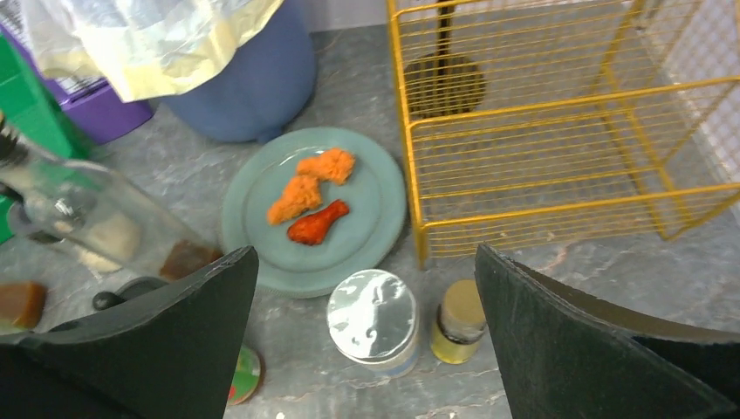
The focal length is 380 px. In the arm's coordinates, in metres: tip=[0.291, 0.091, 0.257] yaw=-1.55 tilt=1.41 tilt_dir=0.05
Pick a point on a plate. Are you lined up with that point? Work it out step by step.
Plate: at (301, 270)
Where the gripper would land, going straight down: (389, 316)
Offset right in the image ≈ -0.105 m
Offset up in the image ≈ 0.087 m
Image right, in the arm's axes = (cos(yaw), sin(yaw)) = (cos(-1.55), sin(-1.55)) = (0.021, -1.000)
Image up, in the arm's axes = (-sin(yaw), cos(yaw)) = (1.000, 0.021)
Move = offset right × image right + offset up × image up = -0.105 × (0.021, -1.000) + 0.087 × (1.000, 0.021) = (0.085, 0.107) m
Target = tip + move = (0.291, 0.091) + (0.085, 0.107) = (0.376, 0.198) m
Length of the move = √(0.085² + 0.107²) = 0.137 m
Lined up (within 0.02 m)? 0.137 ≥ 0.02, so no
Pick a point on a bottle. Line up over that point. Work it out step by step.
Bottle: at (85, 204)
Where the gripper would land, going straight down: (389, 316)
Offset right in the image ≈ -0.198 m
Offset up in the image ≈ 0.069 m
Image right, in the arm's axes = (cos(yaw), sin(yaw)) = (cos(-1.55), sin(-1.55)) = (0.021, -1.000)
Image up, in the arm's axes = (-sin(yaw), cos(yaw)) = (1.000, 0.021)
Move = offset right × image right + offset up × image up = -0.198 × (0.021, -1.000) + 0.069 × (1.000, 0.021) = (0.065, 0.199) m
Target = tip + move = (0.291, 0.091) + (0.065, 0.199) = (0.356, 0.290) m
Length of the move = √(0.065² + 0.199²) = 0.209 m
Lined up before moving (within 0.02 m)? 0.209 ≥ 0.02, so no
